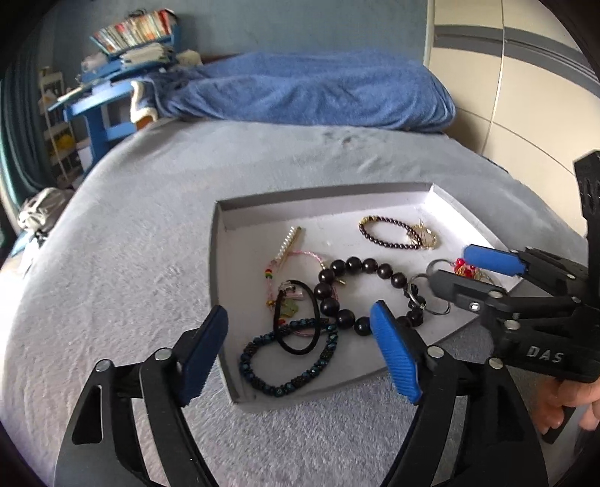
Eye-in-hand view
How far is it from the point at [289, 298] over to the point at [175, 181] (inches)? Format: JSON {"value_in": 11.8}
Looking at this photo, what's the depth of the point at [185, 359] (inches)? Format: JSON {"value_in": 2.5}
How far apart, point to point, are the point at [432, 330] and the point at [451, 239] (inches)? Format: JSON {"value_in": 5.8}
